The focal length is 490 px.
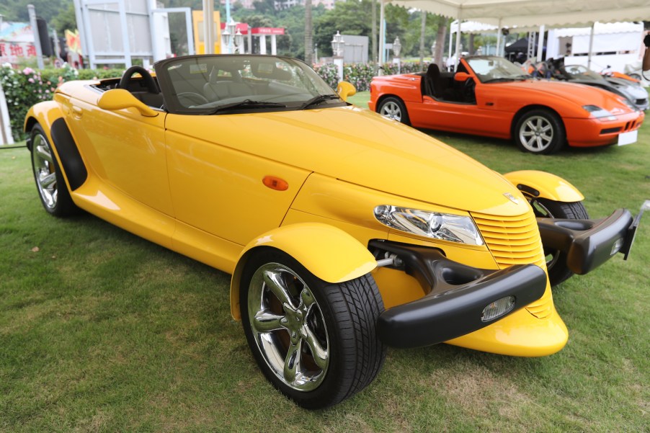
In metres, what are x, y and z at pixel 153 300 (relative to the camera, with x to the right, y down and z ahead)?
(-1.01, 0.49, 2.89)

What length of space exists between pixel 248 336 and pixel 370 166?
0.96 m

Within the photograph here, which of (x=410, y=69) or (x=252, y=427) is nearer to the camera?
(x=252, y=427)

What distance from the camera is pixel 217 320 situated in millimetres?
2670

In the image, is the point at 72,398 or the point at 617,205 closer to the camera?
the point at 72,398

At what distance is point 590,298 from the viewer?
2.92 m

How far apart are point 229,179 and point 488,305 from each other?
1447 mm

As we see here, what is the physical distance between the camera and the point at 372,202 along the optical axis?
212 cm

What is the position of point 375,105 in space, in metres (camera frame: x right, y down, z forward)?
(0.97, -2.12, 9.37)

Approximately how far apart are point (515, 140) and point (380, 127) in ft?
17.9

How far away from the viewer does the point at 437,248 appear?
208cm

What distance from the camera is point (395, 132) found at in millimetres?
2752

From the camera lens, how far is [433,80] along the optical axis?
8.62 meters

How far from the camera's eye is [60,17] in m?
63.6

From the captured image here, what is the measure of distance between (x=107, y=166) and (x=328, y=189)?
6.78 ft

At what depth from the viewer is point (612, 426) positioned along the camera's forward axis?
6.31 ft

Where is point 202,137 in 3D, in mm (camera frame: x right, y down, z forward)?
(-678, -433, 2699)

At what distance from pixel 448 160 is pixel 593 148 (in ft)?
20.8

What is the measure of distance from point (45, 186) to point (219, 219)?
7.78 feet

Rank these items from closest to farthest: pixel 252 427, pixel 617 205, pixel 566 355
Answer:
pixel 252 427, pixel 566 355, pixel 617 205

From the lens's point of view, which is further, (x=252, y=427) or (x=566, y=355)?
(x=566, y=355)

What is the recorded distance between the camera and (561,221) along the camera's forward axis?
2621mm

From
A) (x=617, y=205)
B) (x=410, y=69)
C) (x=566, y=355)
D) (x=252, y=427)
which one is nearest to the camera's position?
(x=252, y=427)
